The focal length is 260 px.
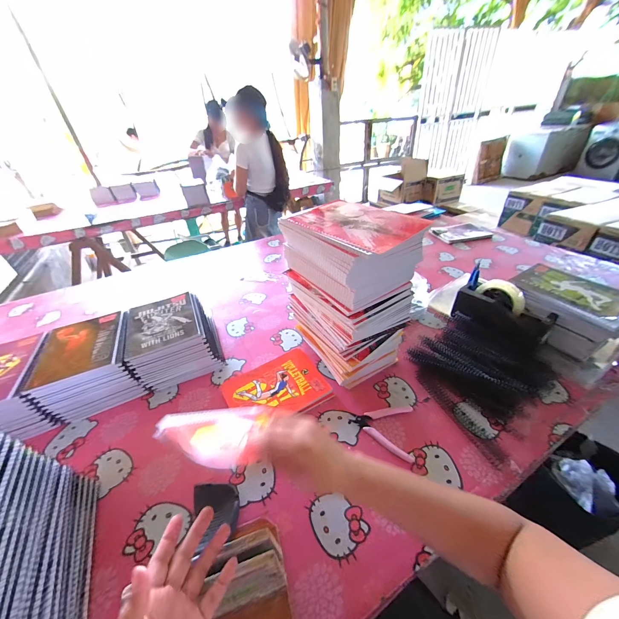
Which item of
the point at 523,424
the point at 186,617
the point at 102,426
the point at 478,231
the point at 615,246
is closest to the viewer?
the point at 186,617

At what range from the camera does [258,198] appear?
1807mm

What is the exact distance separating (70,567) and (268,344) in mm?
475

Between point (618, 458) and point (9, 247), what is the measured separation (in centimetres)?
305.9

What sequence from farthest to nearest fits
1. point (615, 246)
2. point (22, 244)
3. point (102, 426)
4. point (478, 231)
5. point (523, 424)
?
point (22, 244)
point (615, 246)
point (478, 231)
point (102, 426)
point (523, 424)

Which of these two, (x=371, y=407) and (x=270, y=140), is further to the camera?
(x=270, y=140)

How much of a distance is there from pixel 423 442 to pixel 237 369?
1.392ft

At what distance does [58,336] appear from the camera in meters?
0.593

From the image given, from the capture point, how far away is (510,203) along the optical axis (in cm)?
209.2

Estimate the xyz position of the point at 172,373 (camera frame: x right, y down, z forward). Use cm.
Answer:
(-30.7, 14.3, 58.8)

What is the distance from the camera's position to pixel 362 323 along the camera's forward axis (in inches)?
16.44

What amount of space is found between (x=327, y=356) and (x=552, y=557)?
391 millimetres

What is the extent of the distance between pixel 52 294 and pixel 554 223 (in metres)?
2.564

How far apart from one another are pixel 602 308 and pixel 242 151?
174.8 centimetres

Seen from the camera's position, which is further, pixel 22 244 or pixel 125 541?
pixel 22 244

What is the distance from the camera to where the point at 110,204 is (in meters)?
2.149

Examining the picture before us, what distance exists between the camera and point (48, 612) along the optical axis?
28.6 cm

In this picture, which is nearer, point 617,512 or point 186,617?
point 186,617

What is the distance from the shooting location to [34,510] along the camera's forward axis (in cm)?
32.0

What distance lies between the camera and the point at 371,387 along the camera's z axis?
1.869 feet

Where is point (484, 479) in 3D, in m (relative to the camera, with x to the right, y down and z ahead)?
(0.281, 0.274, 0.421)

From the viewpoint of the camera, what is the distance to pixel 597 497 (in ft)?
2.586

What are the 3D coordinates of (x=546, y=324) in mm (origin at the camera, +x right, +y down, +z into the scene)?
(519, 33, 574)
